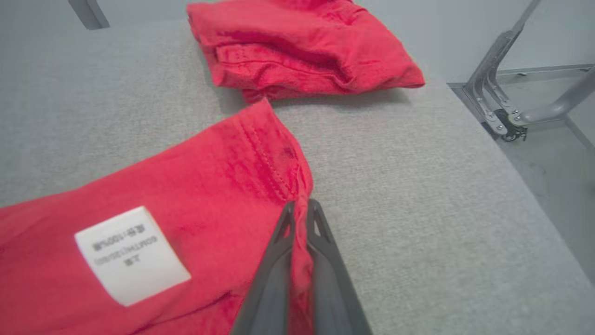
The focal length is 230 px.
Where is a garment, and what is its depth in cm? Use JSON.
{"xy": [290, 49], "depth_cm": 15.2}
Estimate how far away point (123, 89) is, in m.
0.18
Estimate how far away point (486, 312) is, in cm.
11.5
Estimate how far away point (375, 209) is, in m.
0.14
